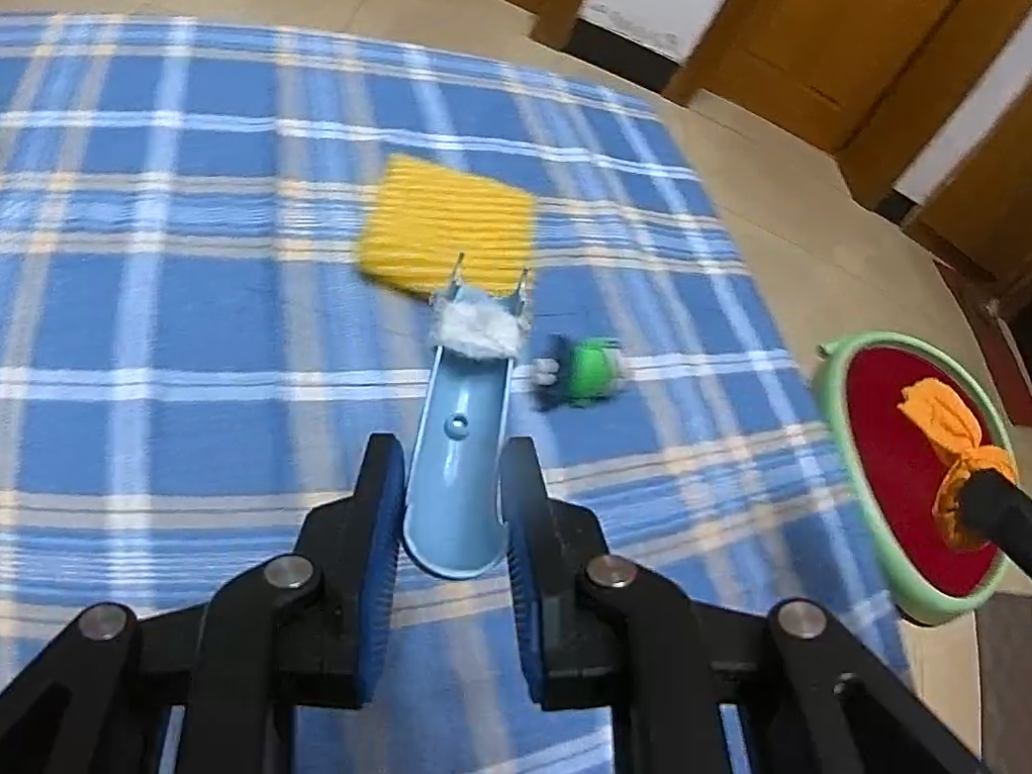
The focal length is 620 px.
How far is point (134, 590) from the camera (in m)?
0.158
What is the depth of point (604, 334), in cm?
28.8
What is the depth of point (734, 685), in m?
0.061
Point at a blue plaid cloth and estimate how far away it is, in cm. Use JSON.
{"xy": [109, 381], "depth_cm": 19.6}
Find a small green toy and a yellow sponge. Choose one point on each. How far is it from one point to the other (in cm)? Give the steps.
Small green toy: at (580, 372), depth ≈ 24.7 cm
Yellow sponge: at (429, 212), depth ≈ 27.8 cm
Difference in the image plane ≈ 9.3 cm
Depth difference = 27.8 - 24.7 = 3.1 cm
Straight-line distance = √(difference in the image plane² + depth difference²) = √(9.3² + 3.1²) = 9.8 cm
